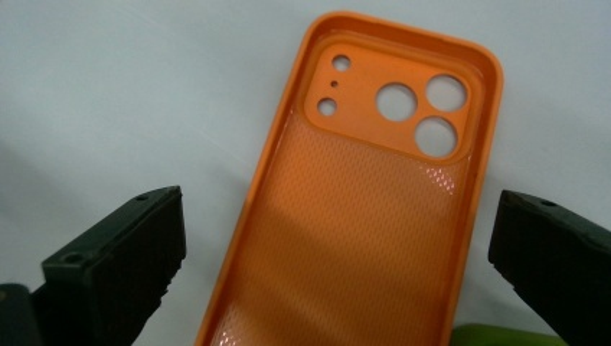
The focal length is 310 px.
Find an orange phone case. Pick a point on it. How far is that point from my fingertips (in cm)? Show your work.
Where the fingertips would meet: at (330, 191), depth ~ 11.2 cm
Orange phone case: at (373, 216), depth ~ 11.6 cm
Ahead = object depth - fingertip depth = 11.6 - 11.2 = 0.4 cm
Right of the fingertips ~ 1.6 cm
Down from the fingertips ~ 1.0 cm
Straight-line distance = sqrt(ahead**2 + right**2 + down**2) = sqrt(0.4**2 + 1.6**2 + 1.0**2) = 1.9 cm
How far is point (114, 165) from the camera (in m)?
0.127
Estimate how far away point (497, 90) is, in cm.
12.0
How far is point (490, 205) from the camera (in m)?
0.115
